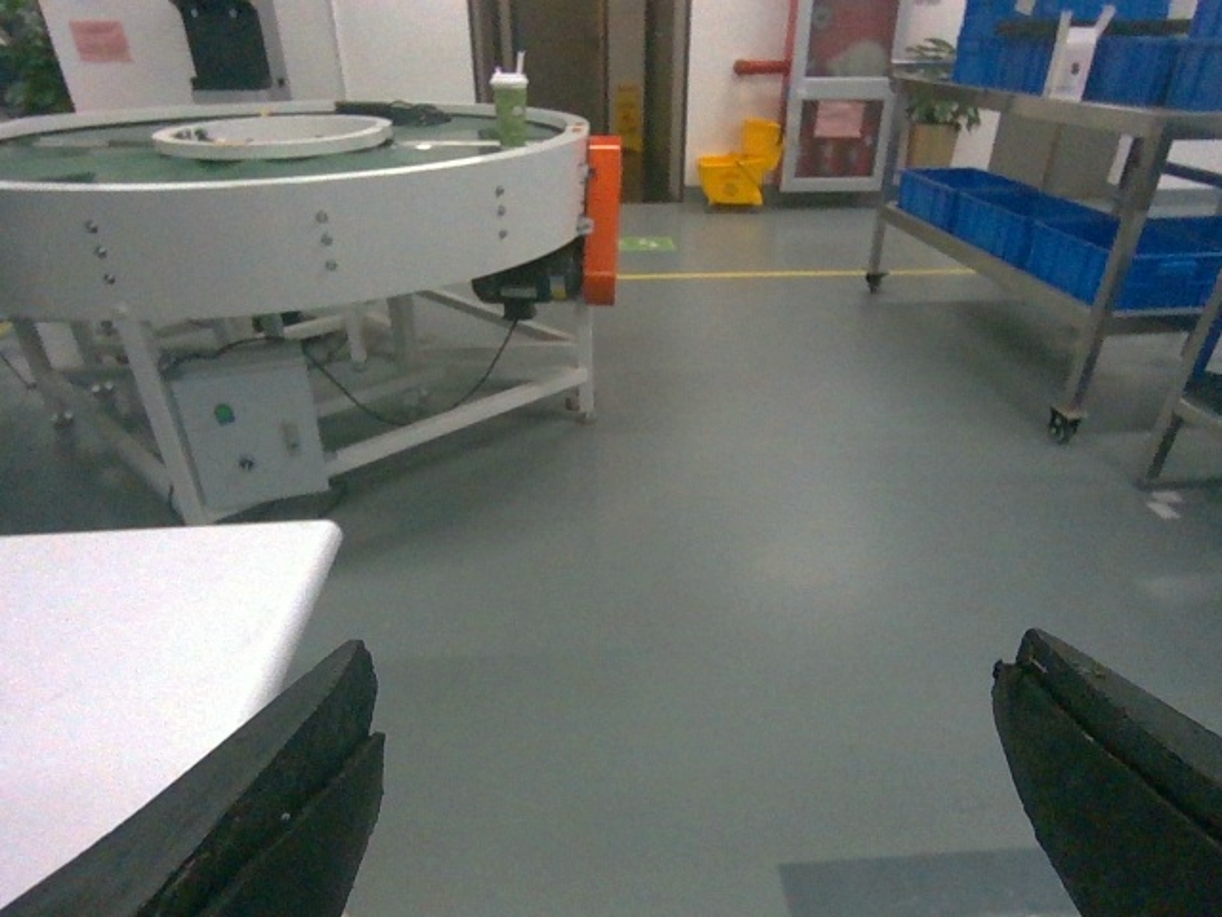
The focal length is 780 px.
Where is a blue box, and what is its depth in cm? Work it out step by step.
Location: (1131, 71)
Edges: (1093, 64), (1171, 73)
Apparent size = sqrt((1171 - 1093)**2 + (73 - 64)**2) = 79 px
Real size ~ 22.8 cm
Distance = focal length * real size / apparent size = 780 * 22.8 / 79 = 225.1 cm
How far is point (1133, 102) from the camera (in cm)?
231.3
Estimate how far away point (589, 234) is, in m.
2.025
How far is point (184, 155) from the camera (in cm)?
181.8
